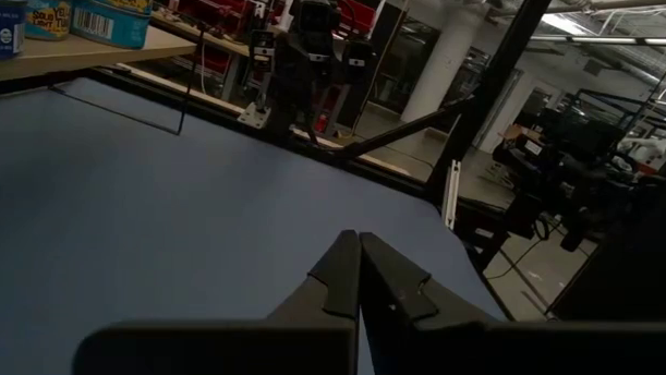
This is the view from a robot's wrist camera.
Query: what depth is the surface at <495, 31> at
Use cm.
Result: It's about 453.8 cm away.
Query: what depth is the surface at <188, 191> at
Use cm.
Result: It's about 43.5 cm away.
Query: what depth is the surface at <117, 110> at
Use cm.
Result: It's about 56.8 cm away.
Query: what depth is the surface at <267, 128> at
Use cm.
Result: It's about 71.6 cm away.
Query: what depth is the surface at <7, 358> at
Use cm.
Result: It's about 20.1 cm away.
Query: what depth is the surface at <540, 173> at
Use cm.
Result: It's about 77.0 cm away.
